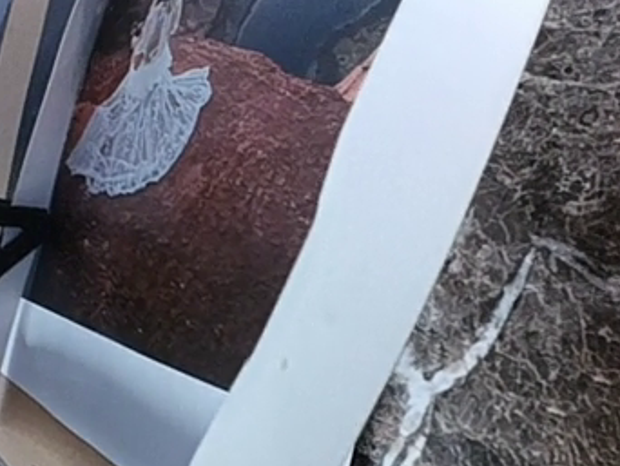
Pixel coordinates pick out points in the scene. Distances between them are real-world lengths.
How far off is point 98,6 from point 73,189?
0.11 m

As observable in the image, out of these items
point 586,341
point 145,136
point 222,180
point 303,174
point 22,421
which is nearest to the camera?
point 586,341

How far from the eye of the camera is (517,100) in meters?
0.15

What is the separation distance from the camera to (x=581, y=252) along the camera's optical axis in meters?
0.14

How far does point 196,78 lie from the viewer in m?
0.24

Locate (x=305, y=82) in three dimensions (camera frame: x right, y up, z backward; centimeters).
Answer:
(-0.1, 4.8, -19.7)

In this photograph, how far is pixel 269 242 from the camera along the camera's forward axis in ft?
0.64

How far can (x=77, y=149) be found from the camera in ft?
1.00

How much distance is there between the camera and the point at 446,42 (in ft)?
0.53

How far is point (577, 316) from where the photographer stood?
0.436ft

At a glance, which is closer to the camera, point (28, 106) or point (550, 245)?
point (550, 245)

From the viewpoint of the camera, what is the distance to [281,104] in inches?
7.93

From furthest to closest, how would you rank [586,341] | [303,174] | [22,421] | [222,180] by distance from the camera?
[22,421] → [222,180] → [303,174] → [586,341]

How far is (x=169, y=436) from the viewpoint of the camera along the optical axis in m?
0.21

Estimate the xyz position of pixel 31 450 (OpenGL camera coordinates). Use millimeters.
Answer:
(-146, -114, -290)

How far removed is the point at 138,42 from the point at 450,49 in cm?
17.1

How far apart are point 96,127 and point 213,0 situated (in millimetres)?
93

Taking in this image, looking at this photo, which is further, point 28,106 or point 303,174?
point 28,106

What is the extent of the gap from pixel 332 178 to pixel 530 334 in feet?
0.24

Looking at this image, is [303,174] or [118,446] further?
[118,446]

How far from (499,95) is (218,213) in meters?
0.11

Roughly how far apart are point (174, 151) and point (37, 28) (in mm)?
218

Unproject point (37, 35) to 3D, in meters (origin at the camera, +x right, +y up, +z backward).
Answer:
(-0.179, 0.137, -0.376)
